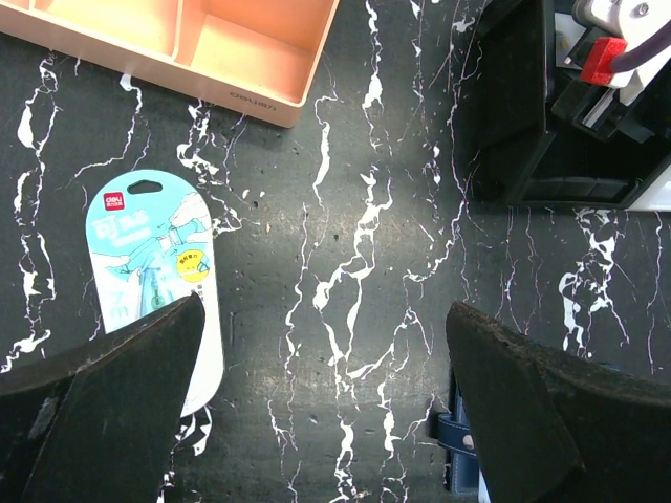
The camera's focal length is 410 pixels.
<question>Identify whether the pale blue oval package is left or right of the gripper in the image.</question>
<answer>left</answer>
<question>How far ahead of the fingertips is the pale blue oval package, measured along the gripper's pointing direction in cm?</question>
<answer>8.6cm</answer>
